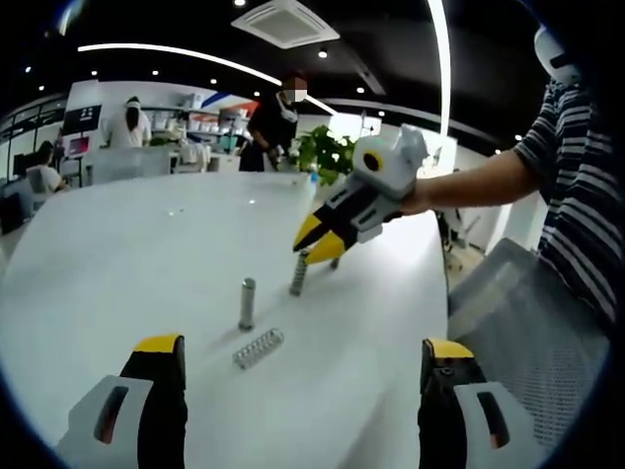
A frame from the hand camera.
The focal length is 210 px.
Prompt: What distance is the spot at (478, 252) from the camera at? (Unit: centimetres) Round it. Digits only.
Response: 379

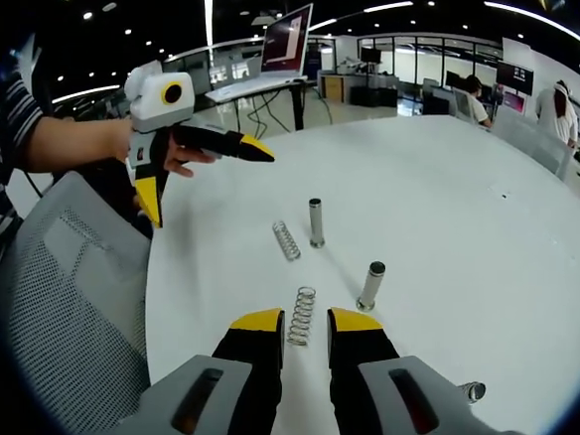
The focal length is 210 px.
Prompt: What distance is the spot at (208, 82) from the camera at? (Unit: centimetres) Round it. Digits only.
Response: 423

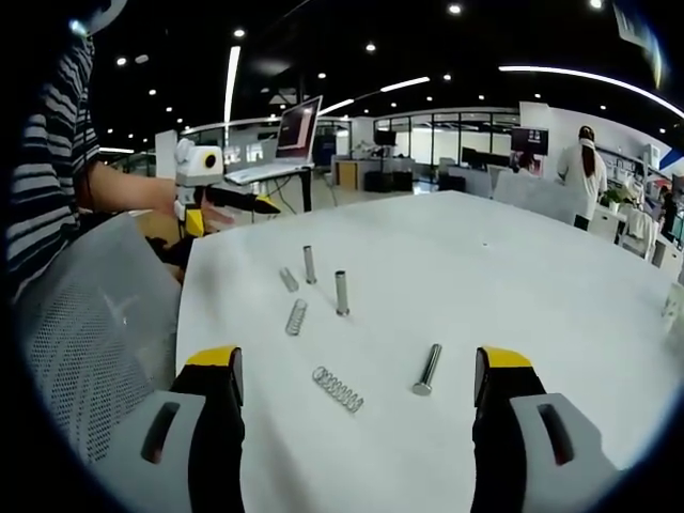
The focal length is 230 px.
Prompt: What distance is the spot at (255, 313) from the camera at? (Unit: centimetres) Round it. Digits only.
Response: 27

